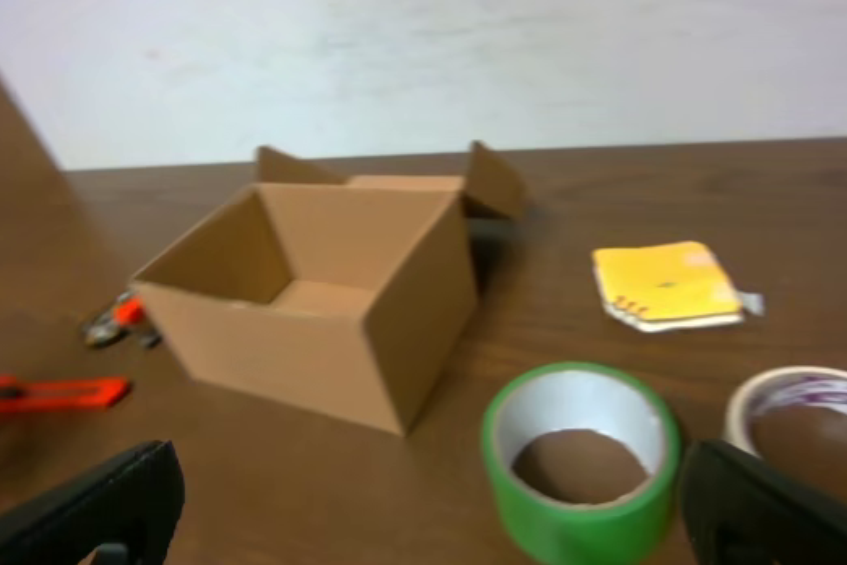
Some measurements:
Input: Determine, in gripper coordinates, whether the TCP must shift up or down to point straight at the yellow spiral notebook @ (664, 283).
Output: down
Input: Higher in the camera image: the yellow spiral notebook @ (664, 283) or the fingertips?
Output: the yellow spiral notebook @ (664, 283)
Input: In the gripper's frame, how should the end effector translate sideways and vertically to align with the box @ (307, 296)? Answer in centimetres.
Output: 10.8 cm left, 13.0 cm down
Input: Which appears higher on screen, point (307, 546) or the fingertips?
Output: the fingertips
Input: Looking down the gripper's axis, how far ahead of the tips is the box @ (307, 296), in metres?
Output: 0.348 m
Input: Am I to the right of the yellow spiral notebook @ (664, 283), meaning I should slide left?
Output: no
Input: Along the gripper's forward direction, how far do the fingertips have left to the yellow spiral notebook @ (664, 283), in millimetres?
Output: 253 mm
